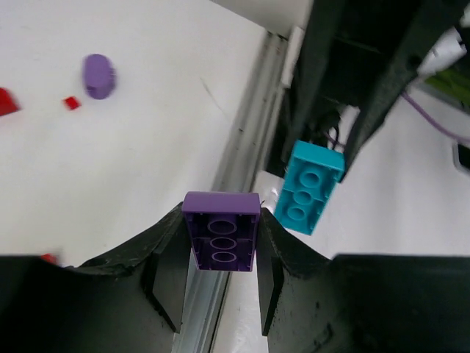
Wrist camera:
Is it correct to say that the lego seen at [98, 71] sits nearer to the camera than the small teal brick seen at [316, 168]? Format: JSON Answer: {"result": "no"}
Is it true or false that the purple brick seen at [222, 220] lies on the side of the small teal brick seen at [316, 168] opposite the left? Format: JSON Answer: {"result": "false"}
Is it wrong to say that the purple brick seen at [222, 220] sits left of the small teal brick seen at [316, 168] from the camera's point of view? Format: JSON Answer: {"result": "no"}
